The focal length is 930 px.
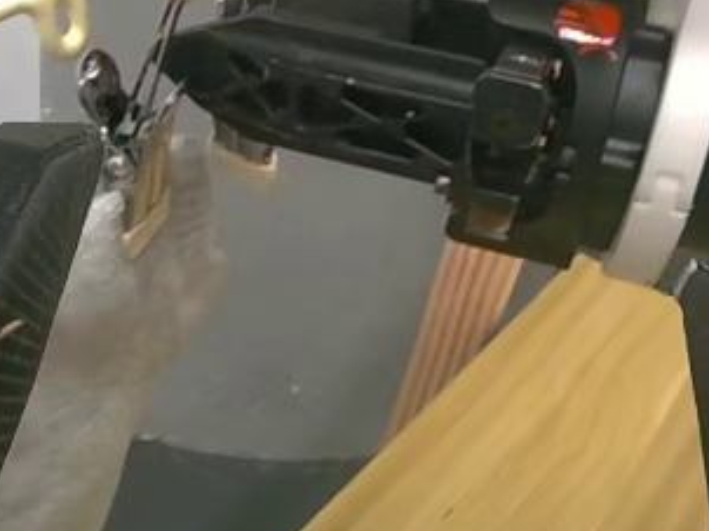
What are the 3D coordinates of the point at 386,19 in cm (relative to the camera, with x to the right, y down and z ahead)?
(0.7, -5.2, 19.3)

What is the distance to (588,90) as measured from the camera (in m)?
0.170

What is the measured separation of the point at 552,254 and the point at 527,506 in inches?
10.12

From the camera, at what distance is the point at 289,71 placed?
175mm

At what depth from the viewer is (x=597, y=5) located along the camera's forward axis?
17.4 centimetres

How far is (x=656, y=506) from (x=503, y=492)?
0.219 feet

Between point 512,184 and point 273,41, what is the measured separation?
0.054m

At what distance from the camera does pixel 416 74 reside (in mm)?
173

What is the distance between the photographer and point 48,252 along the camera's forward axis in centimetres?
8.1

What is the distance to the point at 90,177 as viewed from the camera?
9.4cm

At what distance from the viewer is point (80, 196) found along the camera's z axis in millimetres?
91

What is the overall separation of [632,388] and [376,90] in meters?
0.353

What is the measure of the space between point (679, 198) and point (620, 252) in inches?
0.64

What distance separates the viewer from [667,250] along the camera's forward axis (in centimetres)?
18.3

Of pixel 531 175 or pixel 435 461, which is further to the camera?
pixel 435 461

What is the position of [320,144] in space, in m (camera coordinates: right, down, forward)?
(-0.007, -0.024, 0.184)

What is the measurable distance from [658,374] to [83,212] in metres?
0.447

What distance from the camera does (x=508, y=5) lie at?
176mm

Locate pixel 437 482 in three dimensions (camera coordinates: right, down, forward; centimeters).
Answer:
(3.8, 9.9, 43.7)
